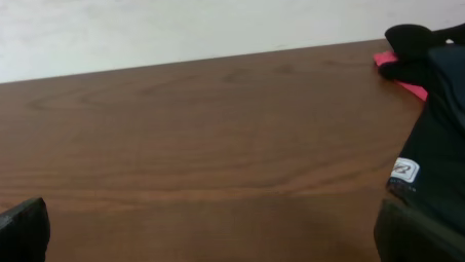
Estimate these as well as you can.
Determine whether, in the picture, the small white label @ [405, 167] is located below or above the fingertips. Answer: above
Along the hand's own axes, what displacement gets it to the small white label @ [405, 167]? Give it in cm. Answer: right: 18.7, then down: 11.6, then forward: 19.4
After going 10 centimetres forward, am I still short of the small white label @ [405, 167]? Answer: yes
